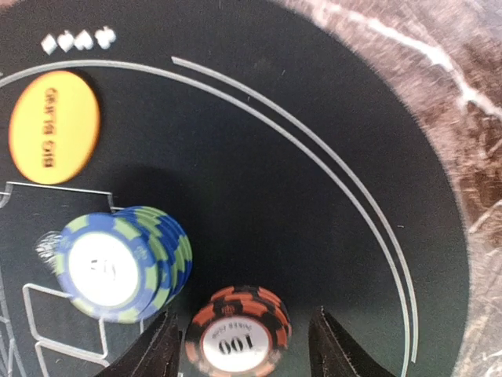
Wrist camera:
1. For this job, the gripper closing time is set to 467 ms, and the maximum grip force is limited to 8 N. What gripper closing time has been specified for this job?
467 ms
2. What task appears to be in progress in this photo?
The gripper appears to be picking up or placing poker chips on a game surface.
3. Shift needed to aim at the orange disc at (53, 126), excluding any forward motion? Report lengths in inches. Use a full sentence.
Aiming the tool tip at the orange disc at (53, 126) without moving forward requires 3.2 inches to the left and 2.8 inches up.
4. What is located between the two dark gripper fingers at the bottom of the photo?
A reddish-orange chip with a pale centre is between the gripper fingers.
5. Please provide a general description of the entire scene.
A dark, rounded surface with pale printed lines rests on a brown and white marbled background. On it are a yellow-orange button with dark lettering, a stack of blue and green chips, and a reddish-orange chip with a pale centre. Two dark gripper fingers are visible at the lower edge.
